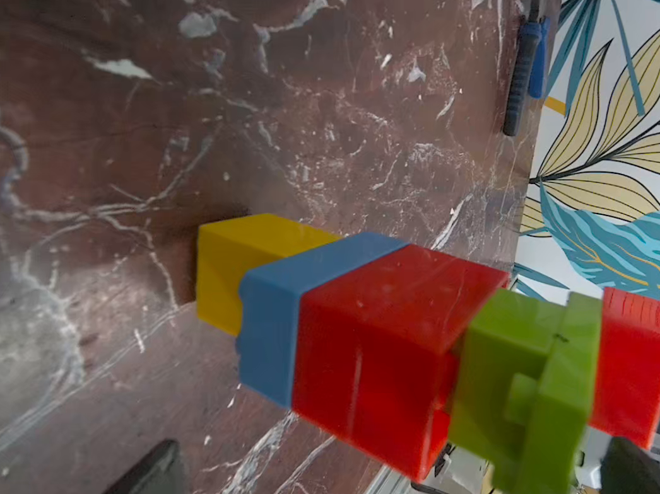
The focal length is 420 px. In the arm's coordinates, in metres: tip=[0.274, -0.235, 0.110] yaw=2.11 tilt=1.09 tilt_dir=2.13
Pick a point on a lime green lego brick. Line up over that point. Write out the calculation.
Lime green lego brick: at (564, 399)
Where the gripper would land: (337, 426)
Gap right in the image ≈ 0.009 m
Gap up in the image ≈ 0.023 m
Image right, in the arm's axes = (cos(yaw), sin(yaw)) = (cos(2.11), sin(2.11)) = (-0.513, 0.858)
Image up, in the arm's axes = (-sin(yaw), cos(yaw)) = (-0.858, -0.513)
Move = gap right × image right + gap up × image up = 0.009 × (-0.513, 0.858) + 0.023 × (-0.858, -0.513) = (-0.024, -0.004) m
Target = tip + move = (0.274, -0.235) + (-0.024, -0.004) = (0.250, -0.239) m
Distance to move = √((-0.024)² + (-0.004)²) = 0.024 m
Already lined up (within 0.02 m)? 0.024 ≥ 0.02, so no
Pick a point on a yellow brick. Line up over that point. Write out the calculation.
Yellow brick: at (240, 244)
Where the gripper would land: (337, 426)
Gap right in the image ≈ 0.027 m (measured in the arm's xy plane; from this camera angle, the point appears left of the landing spot)
Gap up in the image ≈ 0.019 m
Image right, in the arm's axes = (cos(yaw), sin(yaw)) = (cos(2.11), sin(2.11)) = (-0.513, 0.858)
Image up, in the arm's axes = (-sin(yaw), cos(yaw)) = (-0.858, -0.513)
Move = gap right × image right + gap up × image up = 0.027 × (-0.513, 0.858) + 0.019 × (-0.858, -0.513) = (-0.030, 0.013) m
Target = tip + move = (0.274, -0.235) + (-0.030, 0.013) = (0.244, -0.222) m
Distance to move = √((-0.030)² + 0.013²) = 0.033 m
Already lined up (within 0.02 m)? 0.033 ≥ 0.02, so no
